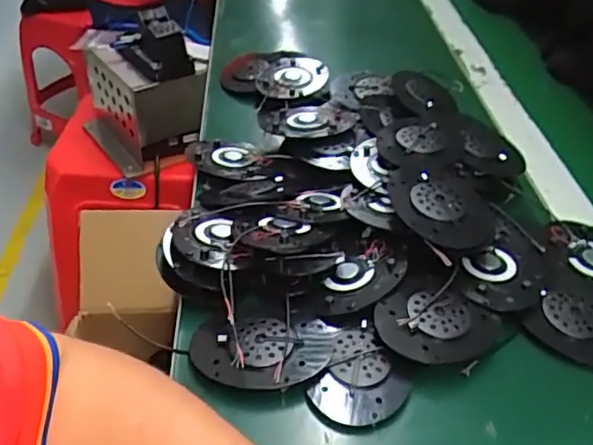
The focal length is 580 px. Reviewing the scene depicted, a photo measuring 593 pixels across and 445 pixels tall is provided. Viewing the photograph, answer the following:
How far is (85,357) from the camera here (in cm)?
29.8

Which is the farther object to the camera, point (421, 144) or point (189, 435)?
point (421, 144)

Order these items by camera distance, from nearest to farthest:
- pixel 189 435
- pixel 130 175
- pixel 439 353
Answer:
pixel 189 435 → pixel 439 353 → pixel 130 175

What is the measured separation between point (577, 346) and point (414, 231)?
0.127 m

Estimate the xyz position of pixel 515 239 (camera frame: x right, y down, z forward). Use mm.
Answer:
(168, 13, 442)

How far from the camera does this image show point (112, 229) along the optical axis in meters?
0.927

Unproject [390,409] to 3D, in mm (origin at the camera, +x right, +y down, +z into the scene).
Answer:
(55, 109, 337)

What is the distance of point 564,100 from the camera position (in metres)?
0.806

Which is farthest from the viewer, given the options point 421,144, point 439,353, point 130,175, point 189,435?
point 130,175

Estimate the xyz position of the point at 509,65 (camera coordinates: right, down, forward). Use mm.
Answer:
(282, -209, 766)

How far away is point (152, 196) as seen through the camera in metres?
0.939

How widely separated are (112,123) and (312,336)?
0.703 m

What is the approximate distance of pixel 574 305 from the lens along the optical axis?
0.392 metres

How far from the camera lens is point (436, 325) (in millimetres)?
363

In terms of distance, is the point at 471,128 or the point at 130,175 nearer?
the point at 471,128

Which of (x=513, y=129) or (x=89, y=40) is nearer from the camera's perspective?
(x=513, y=129)

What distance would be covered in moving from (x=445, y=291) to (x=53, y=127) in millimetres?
1434

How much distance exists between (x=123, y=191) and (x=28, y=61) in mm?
848

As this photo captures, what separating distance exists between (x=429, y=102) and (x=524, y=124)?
138 mm

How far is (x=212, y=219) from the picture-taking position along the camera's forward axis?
417 millimetres

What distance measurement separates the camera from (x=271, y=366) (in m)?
0.347

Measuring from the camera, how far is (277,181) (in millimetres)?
467

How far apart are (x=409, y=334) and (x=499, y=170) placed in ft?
0.652
